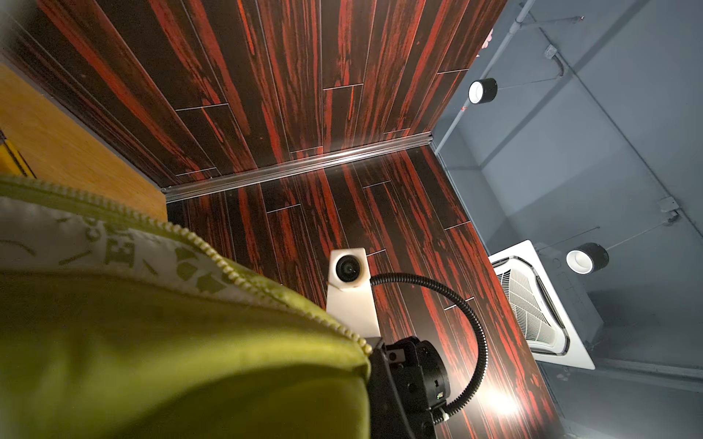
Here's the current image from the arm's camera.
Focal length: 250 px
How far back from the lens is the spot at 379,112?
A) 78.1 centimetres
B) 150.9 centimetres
A
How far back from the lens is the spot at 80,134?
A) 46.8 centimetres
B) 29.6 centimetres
A
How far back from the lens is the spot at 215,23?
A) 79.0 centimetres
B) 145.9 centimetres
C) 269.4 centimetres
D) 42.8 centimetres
D
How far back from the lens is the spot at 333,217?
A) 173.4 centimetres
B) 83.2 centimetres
B
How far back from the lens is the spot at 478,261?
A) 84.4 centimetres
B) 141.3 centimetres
A
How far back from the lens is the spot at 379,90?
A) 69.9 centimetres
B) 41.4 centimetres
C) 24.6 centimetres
A
